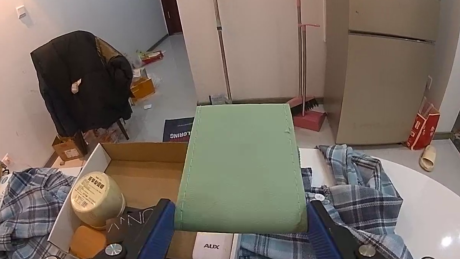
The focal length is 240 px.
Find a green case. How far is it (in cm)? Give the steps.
Pixel: (242, 182)
Edges: (184, 168), (299, 168)
Apparent span = 299 - 184 = 115 px
Actual span ≈ 6.8 cm
Depth = focal length · actual span / apparent span = 240 · 6.8 / 115 = 14.2 cm
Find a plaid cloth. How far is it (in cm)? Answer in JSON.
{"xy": [46, 191], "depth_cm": 28.7}
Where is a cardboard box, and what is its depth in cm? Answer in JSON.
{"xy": [65, 147], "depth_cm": 147.6}
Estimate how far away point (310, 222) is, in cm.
10.8
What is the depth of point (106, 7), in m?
2.151
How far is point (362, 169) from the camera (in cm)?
27.7
